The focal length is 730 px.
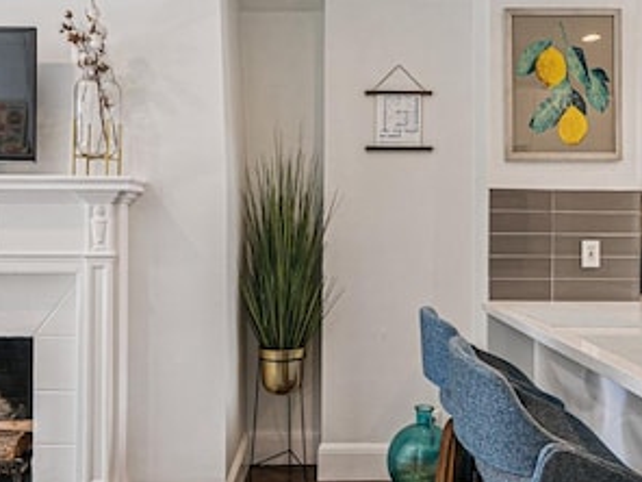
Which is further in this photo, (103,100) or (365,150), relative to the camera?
(365,150)

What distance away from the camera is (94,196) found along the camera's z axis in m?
2.76

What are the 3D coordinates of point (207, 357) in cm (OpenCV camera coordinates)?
(-45, 46, 294)

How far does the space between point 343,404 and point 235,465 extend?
582 mm

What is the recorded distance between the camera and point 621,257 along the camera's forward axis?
10.3ft

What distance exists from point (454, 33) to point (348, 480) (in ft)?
7.07

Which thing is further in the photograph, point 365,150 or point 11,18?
point 365,150

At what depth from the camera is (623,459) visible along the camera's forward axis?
215 cm

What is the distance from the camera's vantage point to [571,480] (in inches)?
61.2

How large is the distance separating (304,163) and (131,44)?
1.03 meters

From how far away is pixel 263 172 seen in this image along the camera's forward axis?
3564 mm

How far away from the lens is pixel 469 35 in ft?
11.3

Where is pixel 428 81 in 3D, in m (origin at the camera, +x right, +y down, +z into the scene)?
(0.51, -0.76, 3.45)

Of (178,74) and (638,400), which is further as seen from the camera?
(178,74)

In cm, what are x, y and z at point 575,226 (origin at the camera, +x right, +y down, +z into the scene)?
(110, -6, 314)

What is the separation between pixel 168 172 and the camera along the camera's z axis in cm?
293

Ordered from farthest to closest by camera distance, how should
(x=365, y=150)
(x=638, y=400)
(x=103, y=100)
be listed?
(x=365, y=150)
(x=103, y=100)
(x=638, y=400)

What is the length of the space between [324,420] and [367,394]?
0.24 m

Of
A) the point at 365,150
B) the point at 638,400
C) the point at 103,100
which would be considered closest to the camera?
the point at 638,400

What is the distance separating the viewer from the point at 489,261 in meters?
3.18

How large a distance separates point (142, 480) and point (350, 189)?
60.9 inches

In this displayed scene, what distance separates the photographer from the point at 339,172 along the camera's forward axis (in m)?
3.46

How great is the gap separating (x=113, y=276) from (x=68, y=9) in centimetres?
109
